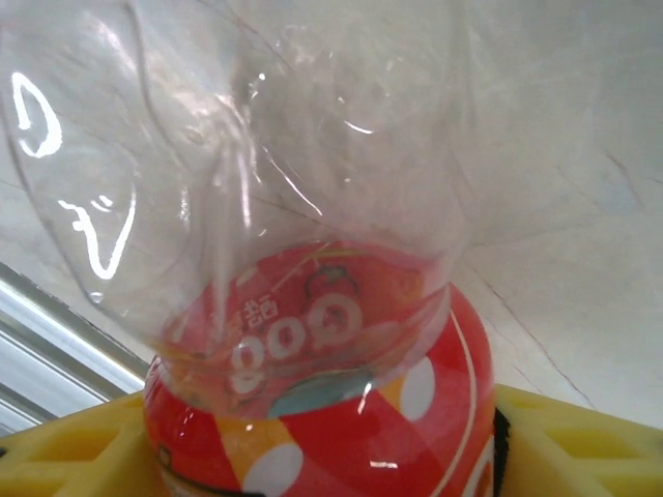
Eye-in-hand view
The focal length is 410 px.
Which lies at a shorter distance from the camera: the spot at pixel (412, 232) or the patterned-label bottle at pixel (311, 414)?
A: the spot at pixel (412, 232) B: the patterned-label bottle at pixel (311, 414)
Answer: B
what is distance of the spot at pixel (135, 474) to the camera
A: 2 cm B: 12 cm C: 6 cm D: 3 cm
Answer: C
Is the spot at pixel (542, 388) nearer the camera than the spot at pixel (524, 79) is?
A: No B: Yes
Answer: A
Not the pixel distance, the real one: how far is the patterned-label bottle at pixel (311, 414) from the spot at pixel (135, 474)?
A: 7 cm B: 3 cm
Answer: B
